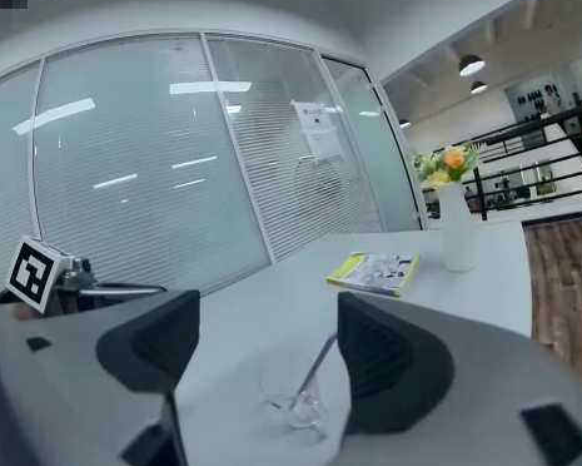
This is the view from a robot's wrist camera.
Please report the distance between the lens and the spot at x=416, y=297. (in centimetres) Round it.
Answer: Depth: 44 centimetres.
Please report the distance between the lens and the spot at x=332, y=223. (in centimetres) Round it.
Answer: Depth: 131 centimetres.
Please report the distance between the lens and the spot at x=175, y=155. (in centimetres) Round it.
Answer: Depth: 77 centimetres.
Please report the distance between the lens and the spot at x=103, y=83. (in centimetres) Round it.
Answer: Depth: 51 centimetres.
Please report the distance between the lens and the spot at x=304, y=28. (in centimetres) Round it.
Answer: Depth: 127 centimetres.
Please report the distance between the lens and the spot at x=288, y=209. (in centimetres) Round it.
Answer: Depth: 112 centimetres.
